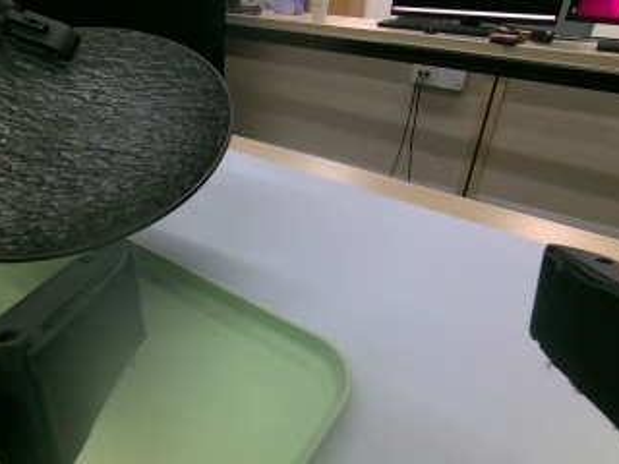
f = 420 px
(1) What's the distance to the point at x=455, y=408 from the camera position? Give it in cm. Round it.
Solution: Approx. 23 centimeters
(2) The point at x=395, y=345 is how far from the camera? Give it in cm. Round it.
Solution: Approx. 27 centimeters
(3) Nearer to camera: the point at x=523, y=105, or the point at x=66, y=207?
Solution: The point at x=66, y=207
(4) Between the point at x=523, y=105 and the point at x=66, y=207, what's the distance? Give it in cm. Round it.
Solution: Approx. 143 centimeters
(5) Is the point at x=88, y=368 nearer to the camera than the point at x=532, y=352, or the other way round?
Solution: The point at x=88, y=368
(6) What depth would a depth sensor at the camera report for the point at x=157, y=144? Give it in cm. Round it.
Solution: Approx. 27 centimeters
